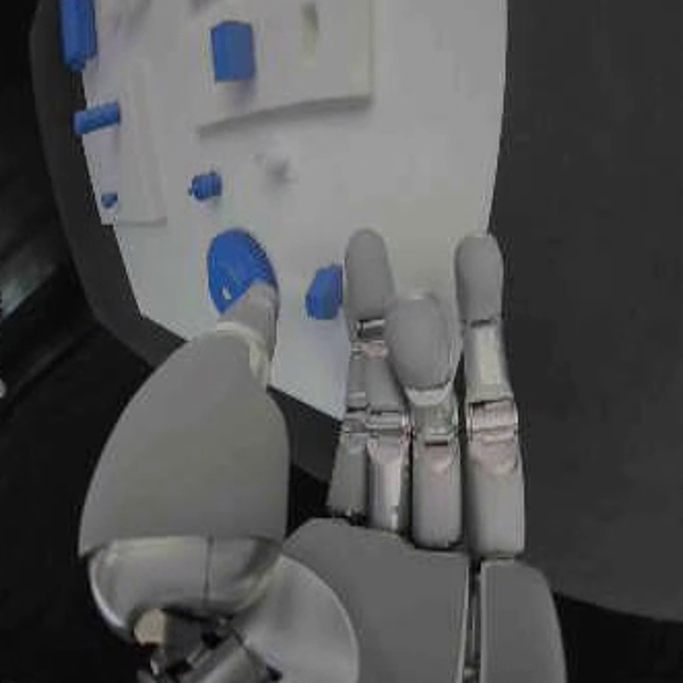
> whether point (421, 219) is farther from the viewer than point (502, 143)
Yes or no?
yes
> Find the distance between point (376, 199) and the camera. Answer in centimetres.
roughly 13 cm
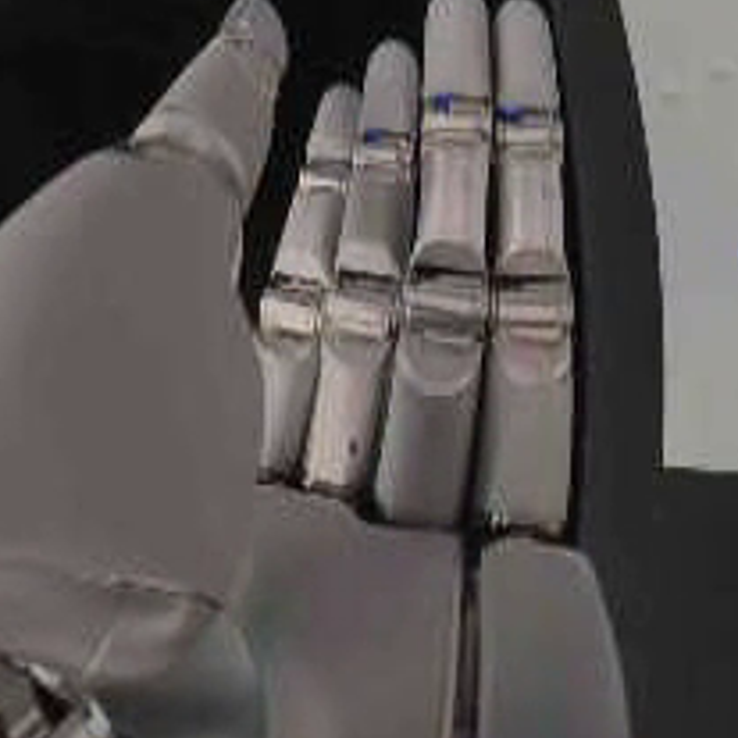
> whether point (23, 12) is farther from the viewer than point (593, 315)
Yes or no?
yes
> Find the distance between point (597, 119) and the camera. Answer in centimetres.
roughly 32 cm
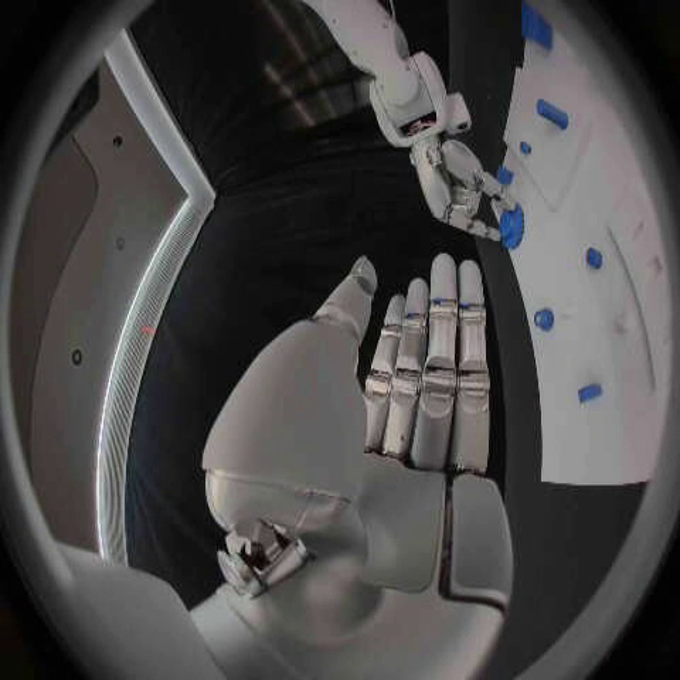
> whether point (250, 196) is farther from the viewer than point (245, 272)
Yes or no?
yes
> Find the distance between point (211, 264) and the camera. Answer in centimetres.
roughly 95 cm
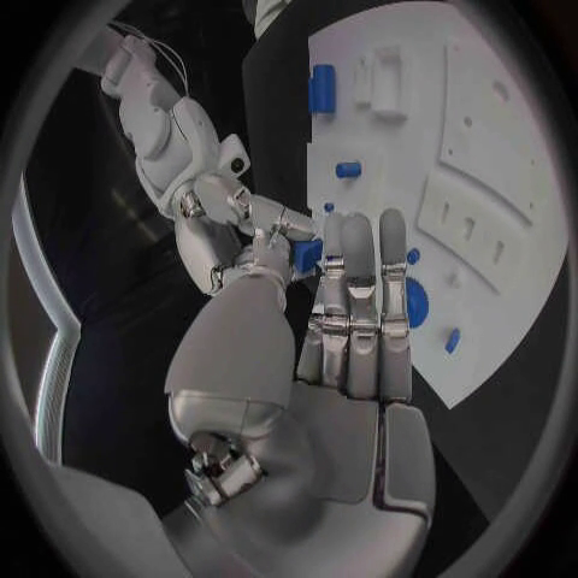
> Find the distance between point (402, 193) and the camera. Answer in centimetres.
roughly 16 cm
